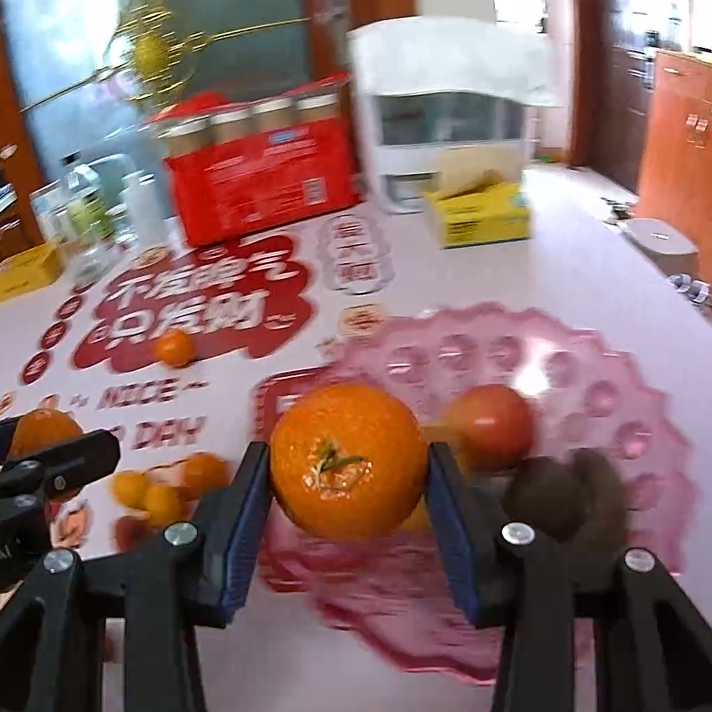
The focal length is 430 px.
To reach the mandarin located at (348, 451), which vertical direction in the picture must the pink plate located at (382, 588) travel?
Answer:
Up.
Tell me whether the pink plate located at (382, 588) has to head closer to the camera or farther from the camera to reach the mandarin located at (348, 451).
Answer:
Closer.
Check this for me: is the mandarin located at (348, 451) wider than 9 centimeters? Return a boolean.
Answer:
False
